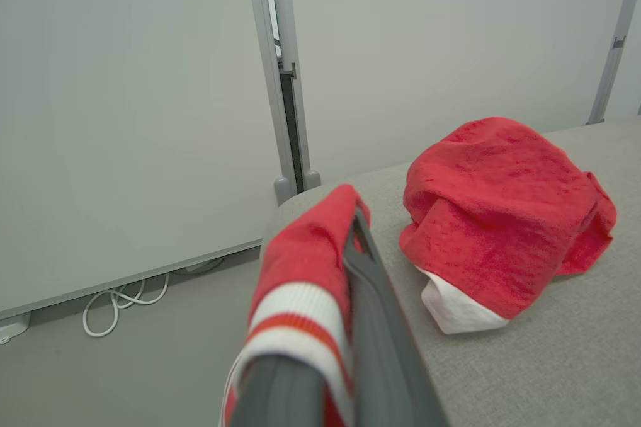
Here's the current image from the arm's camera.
If a hand at the photo's centre reaches for the fabric at pixel (619, 355), does it go right or left?
Right
To find the cloth at pixel (513, 213) in a copy of this photo rotated 180 degrees, should you look on the left or right?
Left
